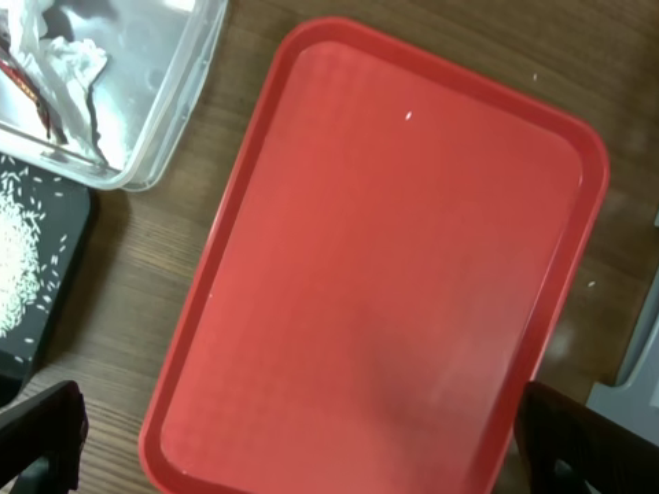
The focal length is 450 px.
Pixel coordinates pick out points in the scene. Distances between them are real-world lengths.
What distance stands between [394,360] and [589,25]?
33.8 centimetres

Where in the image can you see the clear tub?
[173,95]

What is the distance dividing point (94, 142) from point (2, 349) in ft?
0.592

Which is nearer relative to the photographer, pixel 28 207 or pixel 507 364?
pixel 28 207

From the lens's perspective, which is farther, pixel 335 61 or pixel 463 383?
pixel 463 383

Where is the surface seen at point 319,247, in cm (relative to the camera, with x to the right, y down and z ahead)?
(-0.9, 0.1, 37.1)

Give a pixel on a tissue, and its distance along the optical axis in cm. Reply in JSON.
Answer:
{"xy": [70, 62], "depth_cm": 31.9}

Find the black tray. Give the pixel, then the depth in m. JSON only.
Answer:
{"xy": [56, 297], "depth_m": 0.333}

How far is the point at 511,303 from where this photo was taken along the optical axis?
0.399 meters

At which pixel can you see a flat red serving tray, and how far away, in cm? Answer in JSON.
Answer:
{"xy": [415, 247], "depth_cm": 38.3}

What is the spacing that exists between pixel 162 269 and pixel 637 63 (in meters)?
0.450

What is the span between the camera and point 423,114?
37.6 centimetres

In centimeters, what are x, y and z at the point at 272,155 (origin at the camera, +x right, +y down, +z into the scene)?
(-4.7, -7.4, 36.1)

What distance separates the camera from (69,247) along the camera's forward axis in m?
0.341

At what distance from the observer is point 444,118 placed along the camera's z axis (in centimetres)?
37.9

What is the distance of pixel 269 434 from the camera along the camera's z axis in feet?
1.226

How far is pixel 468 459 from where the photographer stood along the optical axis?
1.320 feet

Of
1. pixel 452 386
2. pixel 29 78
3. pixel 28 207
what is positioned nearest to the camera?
pixel 29 78

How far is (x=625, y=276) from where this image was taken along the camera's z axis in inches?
16.42

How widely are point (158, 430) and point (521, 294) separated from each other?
0.329 m

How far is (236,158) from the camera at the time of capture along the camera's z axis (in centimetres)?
35.9
